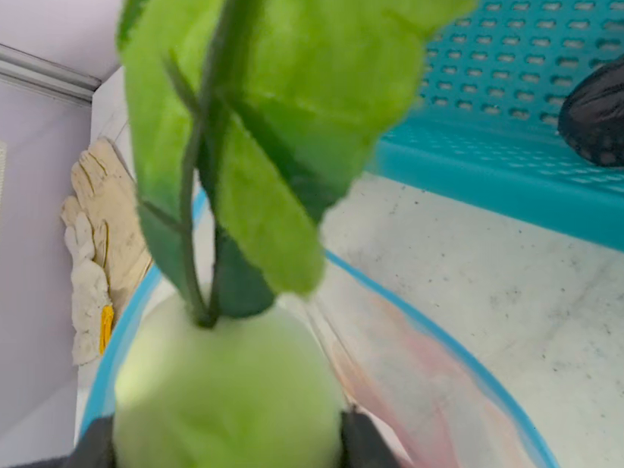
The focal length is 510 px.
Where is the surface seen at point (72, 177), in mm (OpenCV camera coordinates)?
(-326, -71, 649)

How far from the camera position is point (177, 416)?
0.08 metres

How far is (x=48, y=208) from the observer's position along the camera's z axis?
2.093 feet

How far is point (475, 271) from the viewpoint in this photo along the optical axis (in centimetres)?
29.3

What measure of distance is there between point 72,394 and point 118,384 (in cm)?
61.5

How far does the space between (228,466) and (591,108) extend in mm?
206

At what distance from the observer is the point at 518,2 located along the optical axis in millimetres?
285

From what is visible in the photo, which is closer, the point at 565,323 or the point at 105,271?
the point at 565,323

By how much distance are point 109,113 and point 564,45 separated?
1.746ft

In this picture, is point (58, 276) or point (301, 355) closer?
point (301, 355)

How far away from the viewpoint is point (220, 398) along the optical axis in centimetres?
8.0

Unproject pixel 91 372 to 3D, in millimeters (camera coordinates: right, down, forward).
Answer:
(-249, 143, 566)

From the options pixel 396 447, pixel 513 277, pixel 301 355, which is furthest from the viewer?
pixel 396 447

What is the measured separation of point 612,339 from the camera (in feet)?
0.83

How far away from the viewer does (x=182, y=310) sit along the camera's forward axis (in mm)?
88

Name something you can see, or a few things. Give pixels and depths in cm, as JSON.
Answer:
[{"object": "white radish", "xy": [217, 378], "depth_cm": 8.1}]

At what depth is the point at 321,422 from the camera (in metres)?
0.09

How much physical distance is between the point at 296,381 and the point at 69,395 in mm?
630
